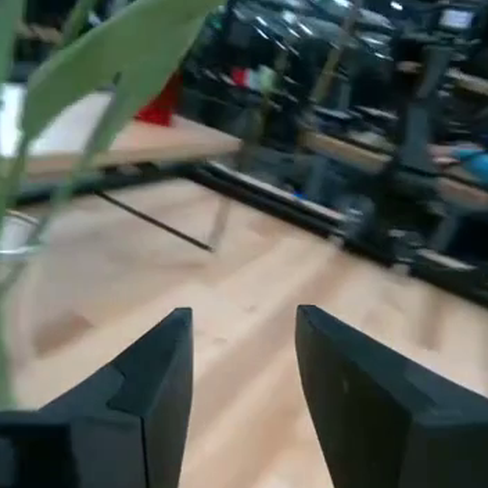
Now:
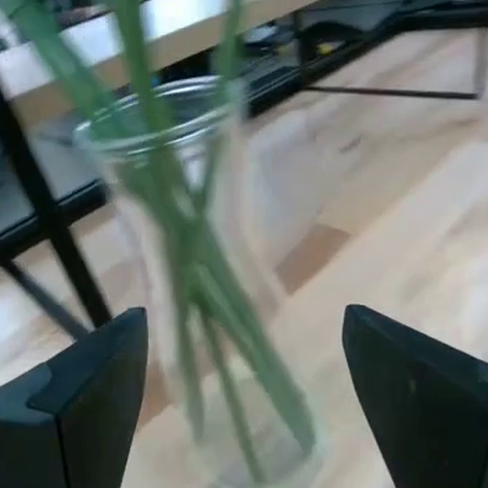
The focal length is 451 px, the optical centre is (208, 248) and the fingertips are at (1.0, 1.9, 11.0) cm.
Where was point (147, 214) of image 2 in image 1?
out of view
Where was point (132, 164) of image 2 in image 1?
out of view
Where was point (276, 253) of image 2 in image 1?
[34, 323]
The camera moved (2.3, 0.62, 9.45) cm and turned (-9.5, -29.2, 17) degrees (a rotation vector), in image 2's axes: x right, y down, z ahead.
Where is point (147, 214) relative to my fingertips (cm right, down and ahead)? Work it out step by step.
In image 1: out of view, so can't triangulate
Estimated depth: about 11.7 cm
Right of the camera = (x - centre x) * depth / focal length = (147 - 208) * 11.7 / 451 = -1.6 cm
Down from the camera = (y - centre y) * depth / focal length = (214 - 248) * 11.7 / 451 = -0.9 cm
From the fingertips = (right, down, depth) - fingertips = (-1.6, -0.9, 11.7) - (1.0, 1.9, 11.0) = (-2.6, -2.8, 0.7) cm
Between the fingers? no
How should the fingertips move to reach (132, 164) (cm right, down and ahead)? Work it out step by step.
In image 1: out of view, so can't triangulate
Estimated depth: about 10.8 cm
Right of the camera = (x - centre x) * depth / focal length = (132 - 208) * 10.8 / 451 = -1.8 cm
Down from the camera = (y - centre y) * depth / focal length = (164 - 248) * 10.8 / 451 = -2.0 cm
From the fingertips = (right, down, depth) - fingertips = (-1.8, -2.0, 10.8) - (1.0, 1.9, 11.0) = (-2.8, -3.9, -0.2) cm
Between the fingers? no
